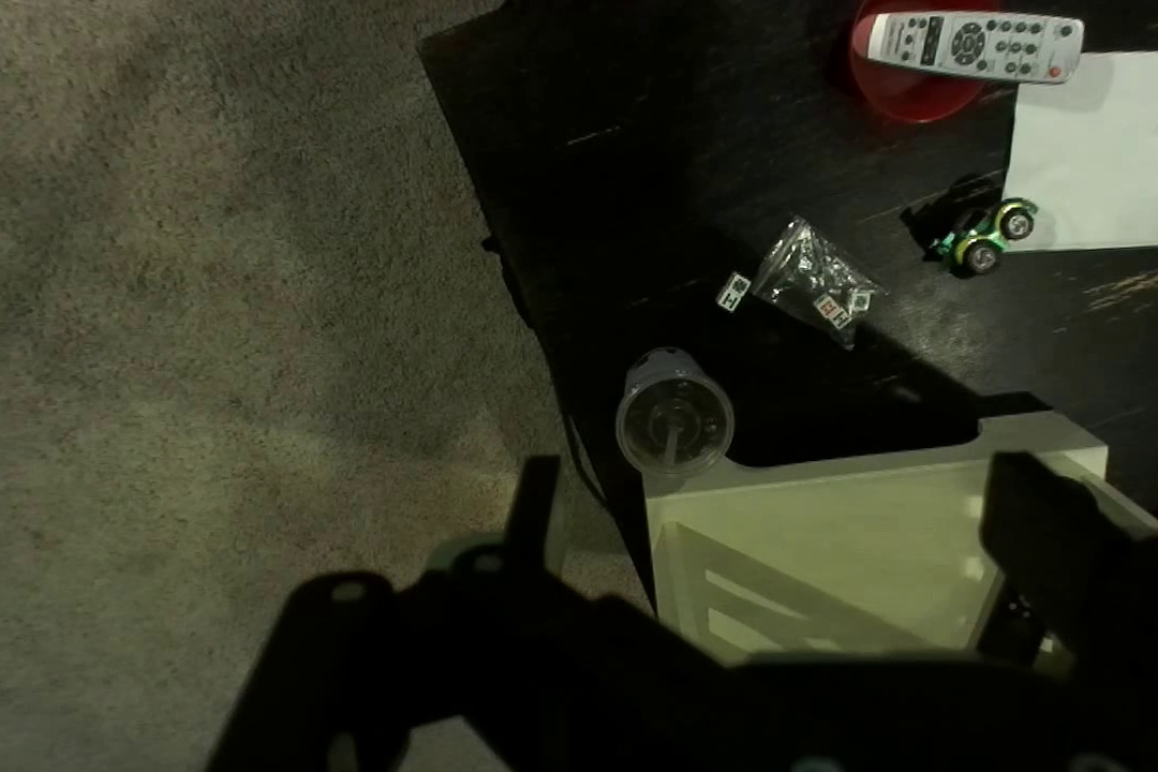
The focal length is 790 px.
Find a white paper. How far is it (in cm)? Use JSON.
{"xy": [1111, 149], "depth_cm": 69.9}
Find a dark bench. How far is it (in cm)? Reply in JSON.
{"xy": [625, 162], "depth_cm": 68.5}
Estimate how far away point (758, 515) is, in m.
0.717
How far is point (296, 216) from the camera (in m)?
1.104
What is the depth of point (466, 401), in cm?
121.2
